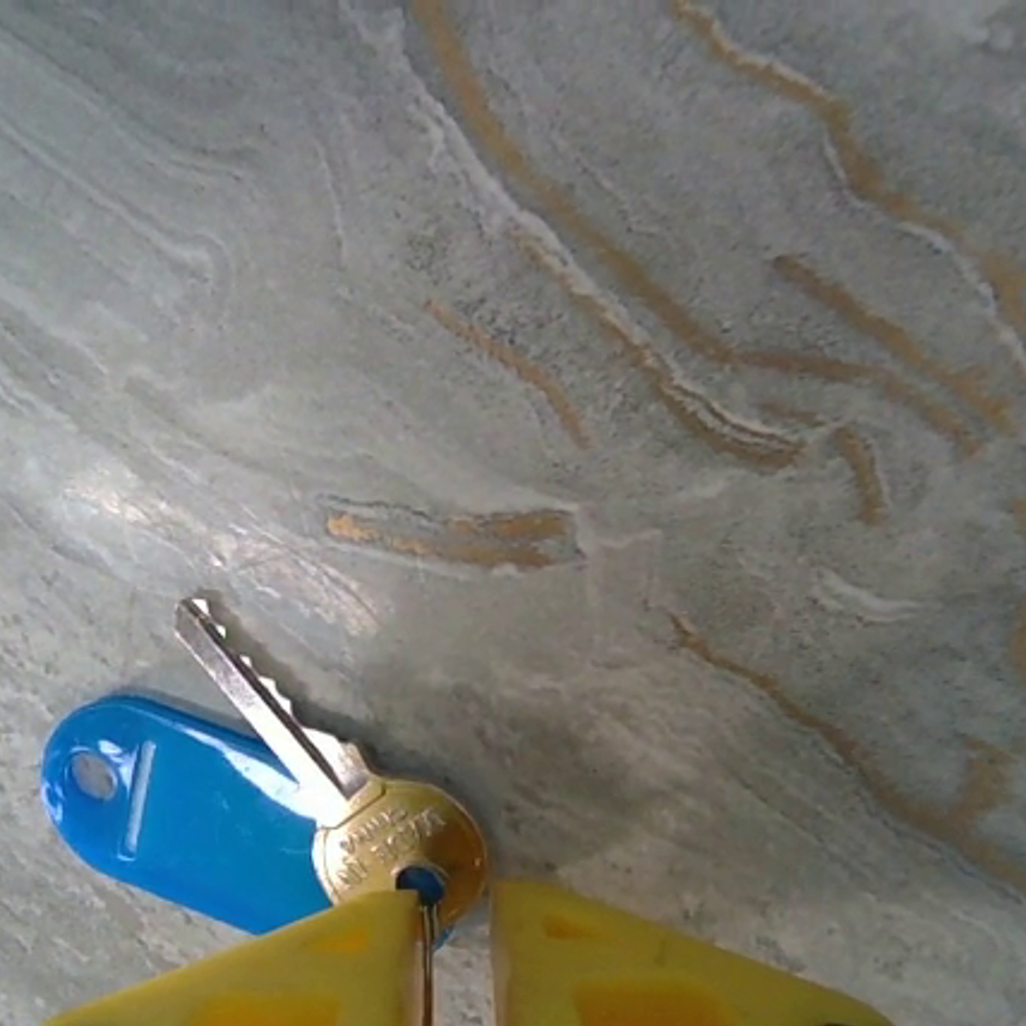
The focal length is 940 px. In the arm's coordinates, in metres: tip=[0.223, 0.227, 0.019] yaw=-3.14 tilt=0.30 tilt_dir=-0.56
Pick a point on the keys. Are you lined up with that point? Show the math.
Keys: pixel (276, 705)
Where the gripper would land: (465, 909)
Gap right in the picture ≈ -0.020 m
Gap up in the picture ≈ 0.020 m
Picture right, in the arm's axes = (cos(yaw), sin(yaw)) = (cos(-3.14), sin(-3.14)) = (-1.000, -0.002)
Picture up, in the arm's axes = (-sin(yaw), cos(yaw)) = (0.002, -1.000)
Move = gap right × picture right + gap up × picture up = -0.020 × (-1.000, -0.002) + 0.020 × (0.002, -1.000) = (0.020, -0.020) m
Target = tip + move = (0.223, 0.227) + (0.020, -0.020) = (0.243, 0.207) m
Length of the move = √(0.020² + (-0.020)²) = 0.028 m
Lined up (within 0.02 m)? 0.028 ≥ 0.02, so no
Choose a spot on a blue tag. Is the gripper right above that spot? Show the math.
Blue tag: pixel (169, 804)
Where the gripper would land: (465, 909)
Gap right in the picture ≈ -0.033 m
Gap up in the picture ≈ 0.008 m
Picture right, in the arm's axes = (cos(yaw), sin(yaw)) = (cos(-3.14), sin(-3.14)) = (-1.000, -0.002)
Picture up, in the arm's axes = (-sin(yaw), cos(yaw)) = (0.002, -1.000)
Move = gap right × picture right + gap up × picture up = -0.033 × (-1.000, -0.002) + 0.008 × (0.002, -1.000) = (0.033, -0.008) m
Target = tip + move = (0.223, 0.227) + (0.033, -0.008) = (0.256, 0.219) m
Length of the move = √(0.033² + (-0.008)²) = 0.034 m
Lined up (within 0.02 m)? 0.034 ≥ 0.02, so no
